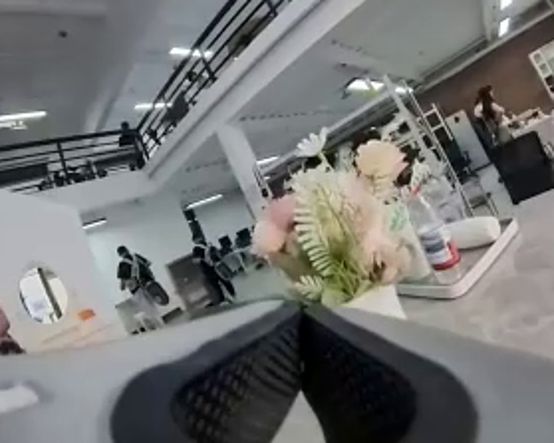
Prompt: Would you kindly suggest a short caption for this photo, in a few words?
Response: Tabletop bouquet in a spacious workspace

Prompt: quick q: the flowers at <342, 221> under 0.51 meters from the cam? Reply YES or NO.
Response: YES

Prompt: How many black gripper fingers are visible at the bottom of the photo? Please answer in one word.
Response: Two

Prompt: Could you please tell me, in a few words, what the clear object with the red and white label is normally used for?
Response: Holding drinks

